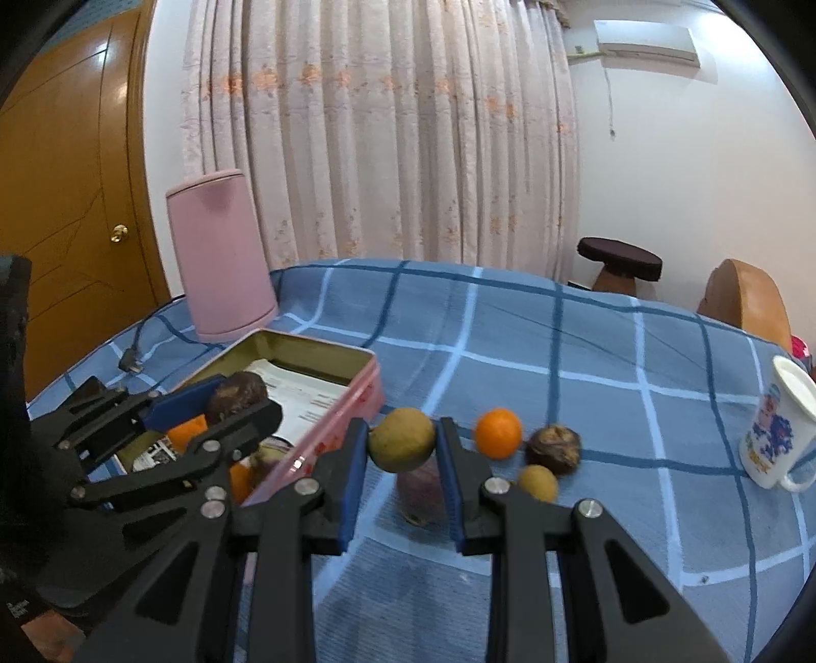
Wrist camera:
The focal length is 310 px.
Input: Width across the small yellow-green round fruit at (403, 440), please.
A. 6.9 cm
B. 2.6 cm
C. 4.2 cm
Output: B. 2.6 cm
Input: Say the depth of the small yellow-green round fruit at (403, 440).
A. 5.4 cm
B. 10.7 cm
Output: B. 10.7 cm
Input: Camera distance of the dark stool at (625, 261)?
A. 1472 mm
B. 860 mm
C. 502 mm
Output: A. 1472 mm
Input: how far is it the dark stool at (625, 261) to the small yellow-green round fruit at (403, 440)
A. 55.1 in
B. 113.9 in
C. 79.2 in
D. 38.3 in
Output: C. 79.2 in
